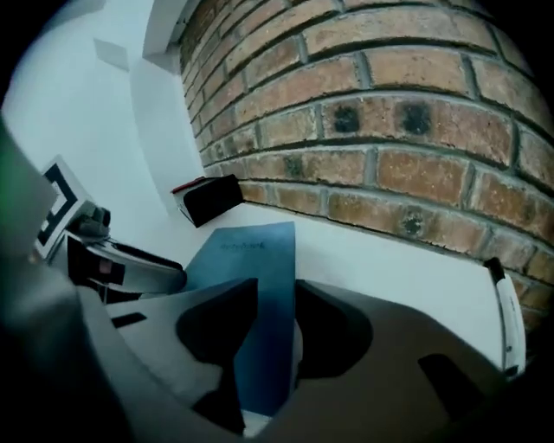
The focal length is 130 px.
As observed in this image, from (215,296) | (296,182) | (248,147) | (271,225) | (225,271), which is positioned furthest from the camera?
(248,147)

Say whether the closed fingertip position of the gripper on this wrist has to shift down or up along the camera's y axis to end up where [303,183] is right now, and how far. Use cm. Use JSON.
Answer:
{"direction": "up", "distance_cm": 10.8}

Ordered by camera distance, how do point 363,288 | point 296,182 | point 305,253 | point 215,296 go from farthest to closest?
point 296,182
point 305,253
point 363,288
point 215,296

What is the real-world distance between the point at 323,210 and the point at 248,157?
0.628 feet

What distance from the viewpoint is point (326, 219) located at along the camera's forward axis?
0.687 ft

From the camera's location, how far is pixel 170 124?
33.7cm

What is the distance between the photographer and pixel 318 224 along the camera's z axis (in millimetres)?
209

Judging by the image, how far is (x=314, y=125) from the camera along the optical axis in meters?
0.149

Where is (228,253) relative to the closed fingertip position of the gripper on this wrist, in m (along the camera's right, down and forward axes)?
(-0.052, -0.008, 0.049)

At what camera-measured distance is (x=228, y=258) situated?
149 millimetres

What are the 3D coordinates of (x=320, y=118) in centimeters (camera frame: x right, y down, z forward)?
(5.7, -12.8, 13.9)

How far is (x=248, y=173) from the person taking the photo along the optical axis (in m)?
0.288

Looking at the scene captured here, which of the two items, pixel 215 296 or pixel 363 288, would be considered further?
pixel 363 288

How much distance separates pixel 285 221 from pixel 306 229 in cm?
4.8

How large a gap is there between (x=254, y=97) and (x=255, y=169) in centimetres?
13.9

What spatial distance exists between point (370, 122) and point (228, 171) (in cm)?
33.3

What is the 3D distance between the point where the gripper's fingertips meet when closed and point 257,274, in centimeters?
2.3

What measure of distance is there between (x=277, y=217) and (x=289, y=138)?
14.3cm

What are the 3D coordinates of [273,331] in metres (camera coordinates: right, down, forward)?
(-0.002, 0.094, 0.087)

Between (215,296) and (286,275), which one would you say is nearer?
(215,296)

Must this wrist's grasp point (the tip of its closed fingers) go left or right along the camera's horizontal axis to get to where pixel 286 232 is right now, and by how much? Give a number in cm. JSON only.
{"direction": "right", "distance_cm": 2.1}

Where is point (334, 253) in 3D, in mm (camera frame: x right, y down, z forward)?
(73, 44, 151)

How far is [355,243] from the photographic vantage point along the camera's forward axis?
156 mm

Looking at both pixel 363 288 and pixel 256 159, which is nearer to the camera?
pixel 363 288

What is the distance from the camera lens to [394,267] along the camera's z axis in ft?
0.361

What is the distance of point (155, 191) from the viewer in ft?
1.214

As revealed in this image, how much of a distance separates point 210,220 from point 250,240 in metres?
0.185
